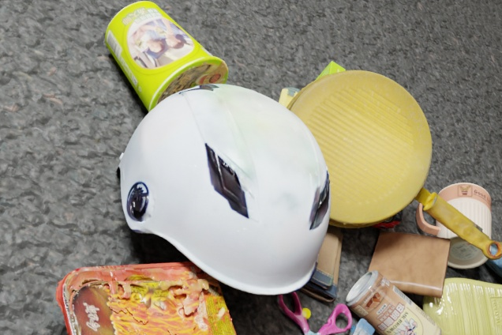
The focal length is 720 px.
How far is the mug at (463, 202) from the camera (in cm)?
108.4
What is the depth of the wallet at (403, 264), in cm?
97.0
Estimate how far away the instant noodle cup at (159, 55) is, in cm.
86.7
